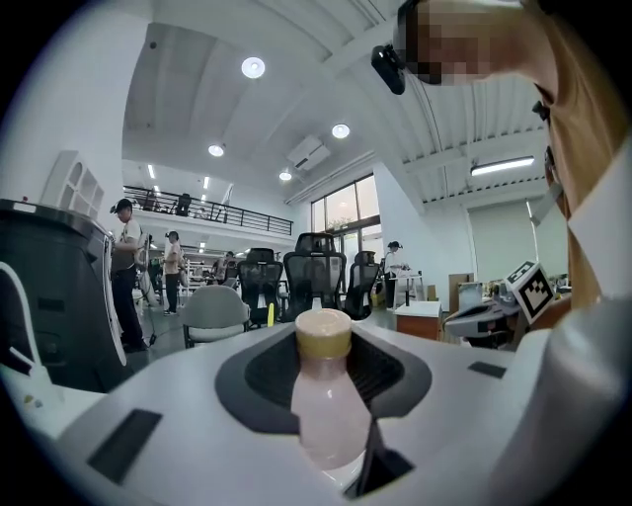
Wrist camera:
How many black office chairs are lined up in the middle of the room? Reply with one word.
Three

The spot at pixel (345, 306) from the spot at pixel (337, 131), distance in m?
4.31

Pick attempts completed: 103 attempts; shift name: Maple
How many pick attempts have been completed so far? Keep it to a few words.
103 attempts

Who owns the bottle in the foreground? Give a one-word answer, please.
Unknown

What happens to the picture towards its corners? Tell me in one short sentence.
The corners fade to black.

